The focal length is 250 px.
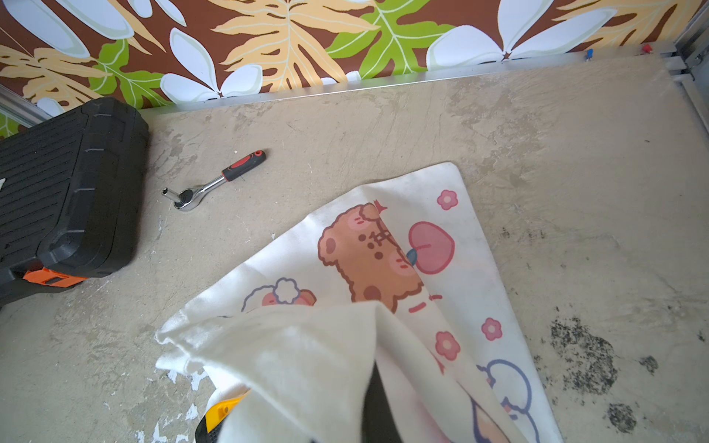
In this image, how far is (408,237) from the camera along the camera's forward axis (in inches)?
11.44

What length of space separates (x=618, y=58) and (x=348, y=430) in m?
0.517

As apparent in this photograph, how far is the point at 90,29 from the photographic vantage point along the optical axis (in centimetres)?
39.4

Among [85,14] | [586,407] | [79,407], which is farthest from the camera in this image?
[85,14]

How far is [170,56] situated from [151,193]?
22.2 centimetres

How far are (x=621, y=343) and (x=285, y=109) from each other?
484 mm

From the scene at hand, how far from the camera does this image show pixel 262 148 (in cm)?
39.2

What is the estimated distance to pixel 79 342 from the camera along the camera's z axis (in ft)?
1.092

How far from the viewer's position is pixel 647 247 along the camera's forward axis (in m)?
0.239

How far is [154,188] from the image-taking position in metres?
0.410

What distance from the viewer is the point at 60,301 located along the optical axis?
36.5 centimetres

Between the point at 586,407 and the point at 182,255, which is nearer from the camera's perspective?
the point at 586,407

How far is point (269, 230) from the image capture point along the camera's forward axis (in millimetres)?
334

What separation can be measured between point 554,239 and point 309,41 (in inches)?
16.15

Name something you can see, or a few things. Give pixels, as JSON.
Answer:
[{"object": "pouch", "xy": [383, 249]}]

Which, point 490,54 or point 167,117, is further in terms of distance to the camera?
point 167,117

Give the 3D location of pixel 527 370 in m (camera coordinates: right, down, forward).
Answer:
(0.158, 0.126, 0.224)

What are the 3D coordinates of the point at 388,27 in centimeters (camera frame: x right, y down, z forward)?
(5.0, -25.8, 35.5)
